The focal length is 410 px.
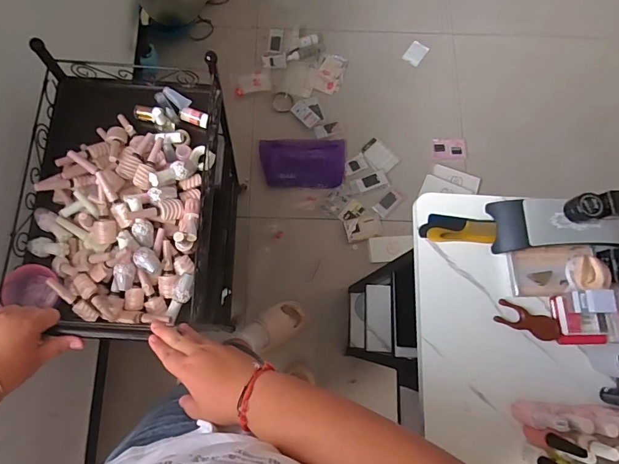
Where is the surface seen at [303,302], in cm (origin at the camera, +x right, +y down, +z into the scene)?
(-2.4, 24.2, 140.4)

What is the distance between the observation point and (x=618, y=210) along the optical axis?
617mm

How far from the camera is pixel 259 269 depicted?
53.95 inches

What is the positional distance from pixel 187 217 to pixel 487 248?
493mm

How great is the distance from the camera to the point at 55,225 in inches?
26.71

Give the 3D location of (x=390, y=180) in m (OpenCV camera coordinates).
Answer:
(0.288, -0.185, 1.479)

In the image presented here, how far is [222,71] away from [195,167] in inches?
33.49

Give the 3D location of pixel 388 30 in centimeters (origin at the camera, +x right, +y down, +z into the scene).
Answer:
(31.1, -80.2, 164.6)

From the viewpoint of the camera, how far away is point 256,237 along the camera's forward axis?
1.364 metres

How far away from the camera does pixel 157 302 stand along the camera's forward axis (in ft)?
2.242

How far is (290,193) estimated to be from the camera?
1.400 meters

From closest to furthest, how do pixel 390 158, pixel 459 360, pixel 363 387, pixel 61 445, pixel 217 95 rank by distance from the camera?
pixel 459 360 < pixel 217 95 < pixel 61 445 < pixel 363 387 < pixel 390 158

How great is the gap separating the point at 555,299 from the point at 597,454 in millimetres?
208

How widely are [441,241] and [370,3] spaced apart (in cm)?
134.1

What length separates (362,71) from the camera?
1586 mm

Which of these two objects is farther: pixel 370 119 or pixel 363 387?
pixel 370 119

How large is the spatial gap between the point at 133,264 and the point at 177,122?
0.292 metres

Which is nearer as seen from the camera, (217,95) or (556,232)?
(556,232)

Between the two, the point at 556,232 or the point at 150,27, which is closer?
the point at 556,232

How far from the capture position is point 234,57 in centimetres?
151.6

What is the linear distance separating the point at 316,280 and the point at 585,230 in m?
0.879

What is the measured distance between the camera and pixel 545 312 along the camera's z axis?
0.641 meters

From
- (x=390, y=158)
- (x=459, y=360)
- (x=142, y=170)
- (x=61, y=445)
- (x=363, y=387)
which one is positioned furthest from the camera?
(x=390, y=158)
